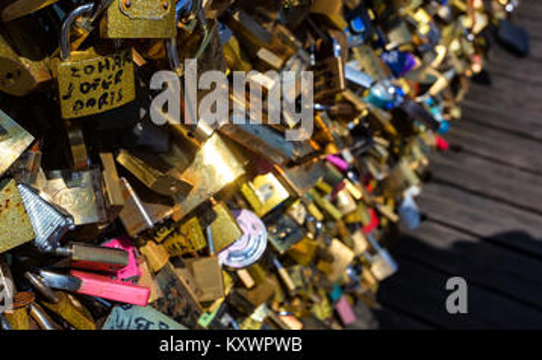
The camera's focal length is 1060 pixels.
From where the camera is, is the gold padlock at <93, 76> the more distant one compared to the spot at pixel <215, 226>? no
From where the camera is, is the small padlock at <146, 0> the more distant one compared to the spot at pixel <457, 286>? no
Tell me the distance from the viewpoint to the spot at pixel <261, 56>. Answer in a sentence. Looking through the camera, the spot at pixel <261, 56> is about 69.9 cm away.
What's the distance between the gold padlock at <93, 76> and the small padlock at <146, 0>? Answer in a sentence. The distance separating the gold padlock at <93, 76> and the small padlock at <146, 0> is roughly 4.6 cm.
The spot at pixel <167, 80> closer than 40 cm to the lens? no
